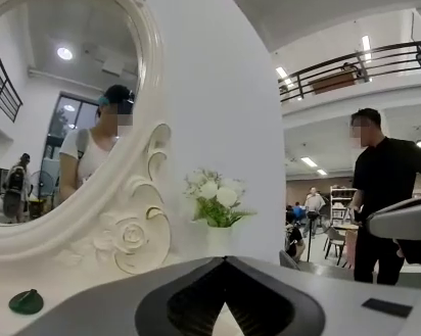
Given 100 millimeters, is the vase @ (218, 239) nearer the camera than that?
no
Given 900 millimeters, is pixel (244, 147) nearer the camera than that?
yes
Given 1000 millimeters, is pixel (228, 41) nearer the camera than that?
yes
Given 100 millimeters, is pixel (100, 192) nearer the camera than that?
no
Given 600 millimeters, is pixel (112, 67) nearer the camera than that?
yes
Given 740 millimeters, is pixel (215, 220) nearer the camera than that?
yes
